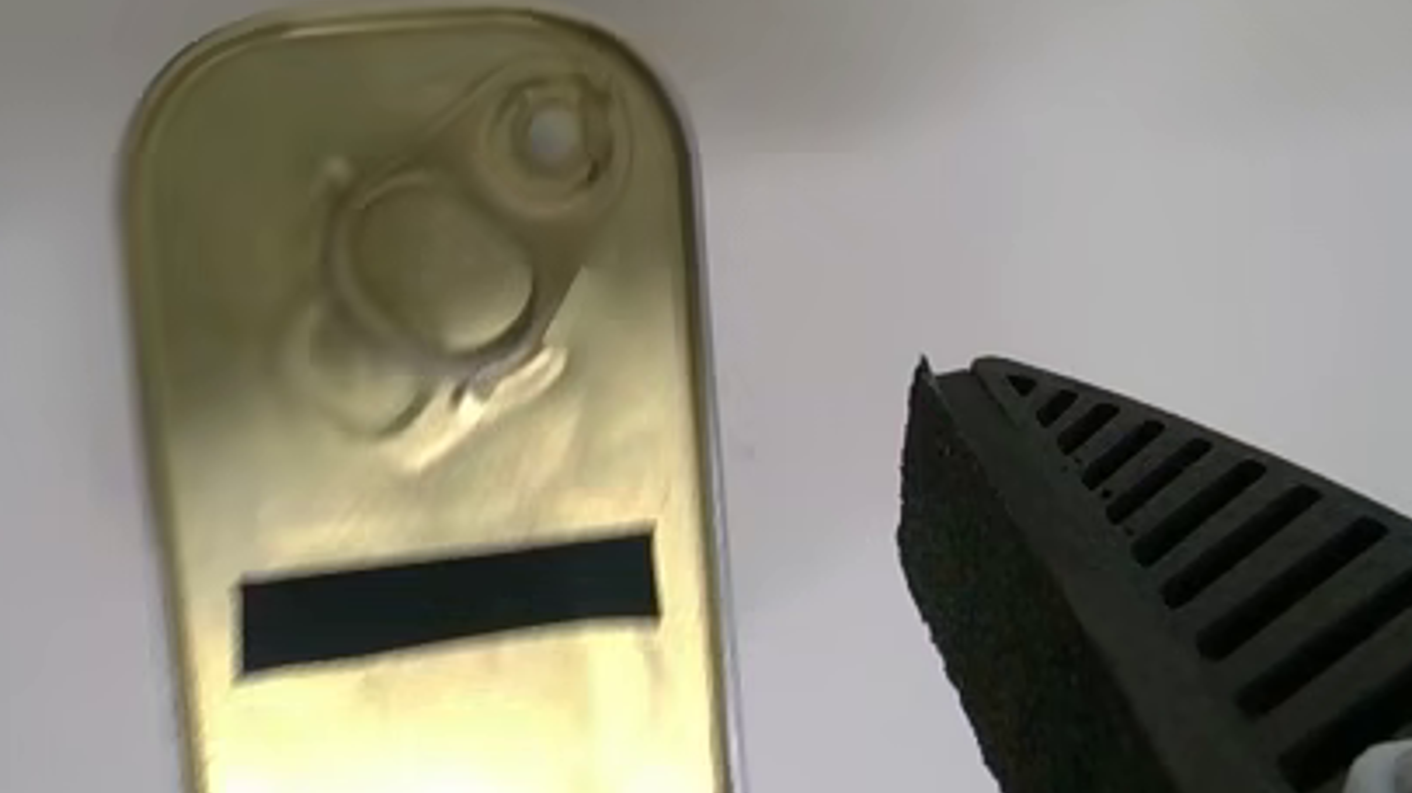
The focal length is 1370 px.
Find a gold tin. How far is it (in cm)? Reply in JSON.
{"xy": [412, 217], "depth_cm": 17.5}
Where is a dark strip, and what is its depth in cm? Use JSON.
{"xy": [387, 606], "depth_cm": 17.8}
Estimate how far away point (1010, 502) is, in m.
0.094
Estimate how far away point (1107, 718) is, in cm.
7.7
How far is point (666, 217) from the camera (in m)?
0.181
